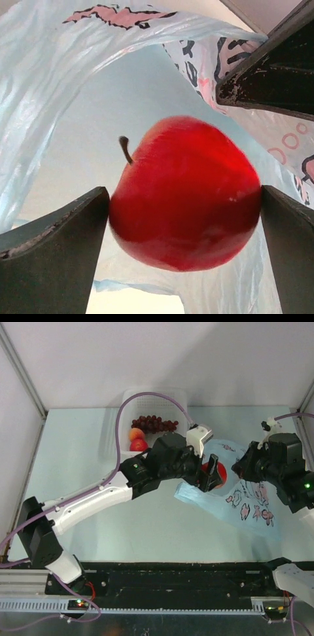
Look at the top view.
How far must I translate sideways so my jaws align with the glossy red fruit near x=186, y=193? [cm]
Right: 0.1 centimetres
